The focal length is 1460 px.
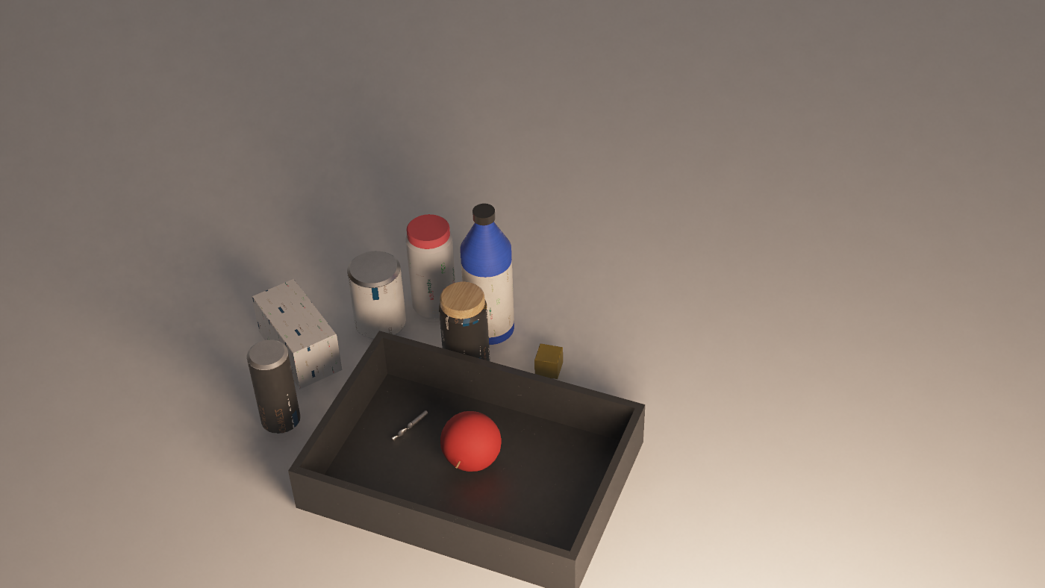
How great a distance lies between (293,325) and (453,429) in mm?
297

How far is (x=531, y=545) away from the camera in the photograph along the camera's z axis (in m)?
1.72

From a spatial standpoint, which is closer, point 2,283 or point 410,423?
point 410,423

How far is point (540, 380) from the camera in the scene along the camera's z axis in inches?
75.27

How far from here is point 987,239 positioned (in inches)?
86.54

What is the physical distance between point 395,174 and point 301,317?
1.348 feet

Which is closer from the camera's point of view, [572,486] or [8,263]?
[572,486]

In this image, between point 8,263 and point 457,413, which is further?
point 8,263

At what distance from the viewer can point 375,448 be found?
192.9 centimetres

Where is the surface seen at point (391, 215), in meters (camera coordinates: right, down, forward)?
(-0.204, -0.122, 2.269)

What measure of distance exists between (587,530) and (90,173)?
1103 mm

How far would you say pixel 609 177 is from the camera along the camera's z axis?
232.4cm

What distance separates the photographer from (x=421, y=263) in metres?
2.02

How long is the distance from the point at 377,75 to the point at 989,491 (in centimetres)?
125.4

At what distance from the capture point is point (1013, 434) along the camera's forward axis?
1.93 m

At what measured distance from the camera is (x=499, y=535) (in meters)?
1.73

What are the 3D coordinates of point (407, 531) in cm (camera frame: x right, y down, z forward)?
(-14.1, 29.3, 180.1)
